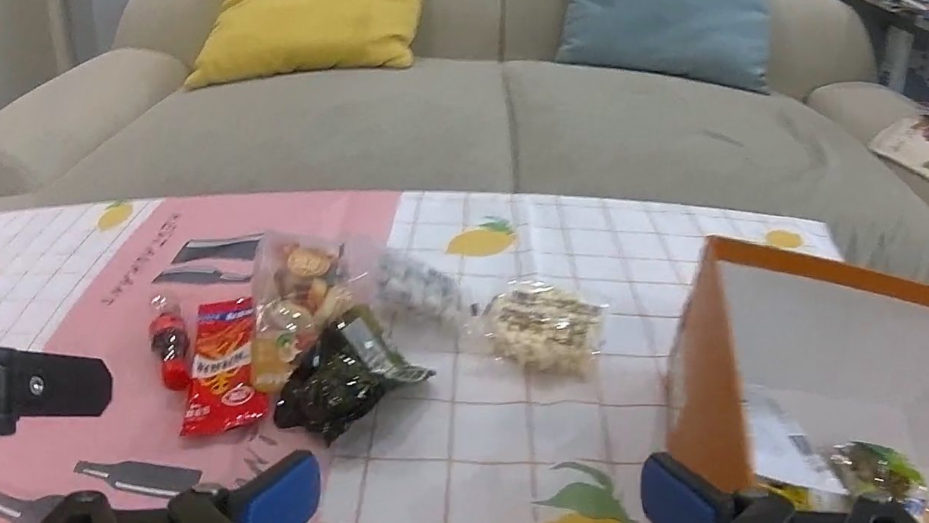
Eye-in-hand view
Query: So in this shot, is the pale popcorn-like bag at pixel (546,333) right or left of the snack pack at pixel (869,469)?
Result: left
Query: is the pale popcorn-like bag at pixel (546,333) more than 0.06 m across
Reply YES or NO.
Result: YES
Query: Compared with the dark green pack at pixel (341,386), is the small cola-shaped candy bottle on the right or the left in the picture?
Result: left
Query: in the photo, does the snack pack at pixel (869,469) have to go down or up to get to the small cola-shaped candy bottle?
Result: up
Query: Picture-wise, does getting the pale popcorn-like bag at pixel (546,333) to the snack pack at pixel (869,469) require moving it down or up?
Result: down
Query: The open orange box at pixel (711,375) is the destination. Which way should the small cola-shaped candy bottle be pushed: left or right?
Result: right
Query: Going from the dark green pack at pixel (341,386) to the red packet at pixel (225,375), what are the camera-frame left/right, up/down and forward/back distances?
Result: 0.09 m to the left, then 0.00 m up, then 0.02 m forward
